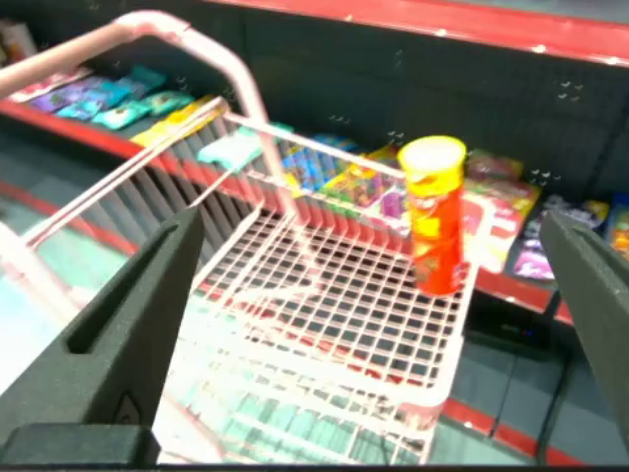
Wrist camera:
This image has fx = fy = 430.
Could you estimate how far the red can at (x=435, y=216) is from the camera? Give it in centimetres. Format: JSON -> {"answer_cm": 49.7}
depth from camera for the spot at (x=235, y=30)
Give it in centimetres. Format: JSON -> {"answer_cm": 107.0}
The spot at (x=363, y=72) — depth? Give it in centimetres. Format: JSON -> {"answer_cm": 95.5}
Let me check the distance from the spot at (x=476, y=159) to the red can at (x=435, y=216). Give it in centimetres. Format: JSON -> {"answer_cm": 51.7}
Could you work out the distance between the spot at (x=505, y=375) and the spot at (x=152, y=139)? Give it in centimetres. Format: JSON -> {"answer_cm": 106.9}
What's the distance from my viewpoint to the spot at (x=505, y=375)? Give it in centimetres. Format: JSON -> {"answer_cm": 101.7}
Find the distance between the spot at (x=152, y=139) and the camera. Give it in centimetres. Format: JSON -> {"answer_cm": 112.9}
